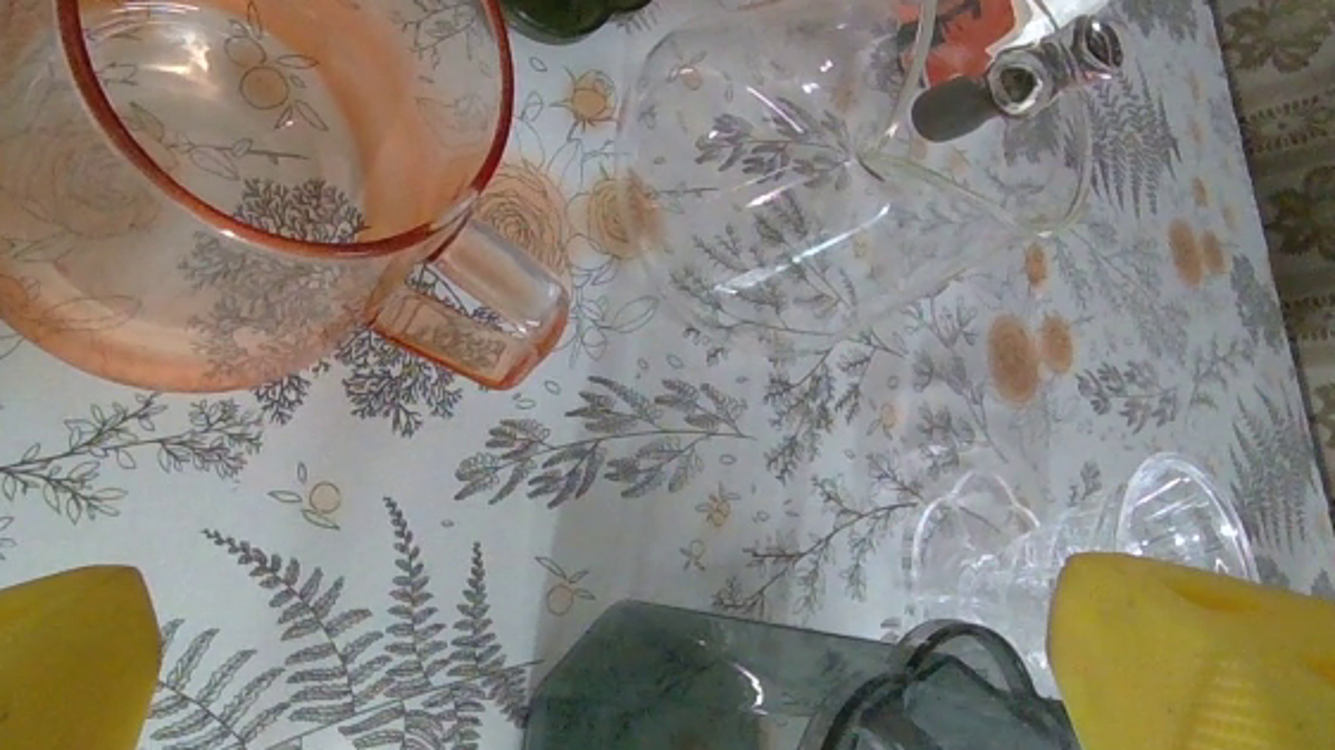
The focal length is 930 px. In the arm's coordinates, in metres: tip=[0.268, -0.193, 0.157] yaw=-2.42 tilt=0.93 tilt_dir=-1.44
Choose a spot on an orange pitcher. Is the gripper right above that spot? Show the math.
Orange pitcher: pixel (172, 144)
Where the gripper would land: (212, 566)
Offset right in the picture ≈ -0.019 m
Offset up in the picture ≈ 0.095 m
Picture right, in the arm's axes = (cos(yaw), sin(yaw)) = (cos(-2.42), sin(-2.42)) = (-0.751, -0.661)
Picture up, in the arm's axes = (-sin(yaw), cos(yaw)) = (0.661, -0.751)
Move = offset right × picture right + offset up × picture up = -0.019 × (-0.751, -0.661) + 0.095 × (0.661, -0.751) = (0.077, -0.059) m
Target = tip + move = (0.268, -0.193) + (0.077, -0.059) = (0.345, -0.252) m
Length of the move = √(0.077² + (-0.059)²) = 0.097 m
Lined up (within 0.02 m)? 0.097 ≥ 0.02, so no
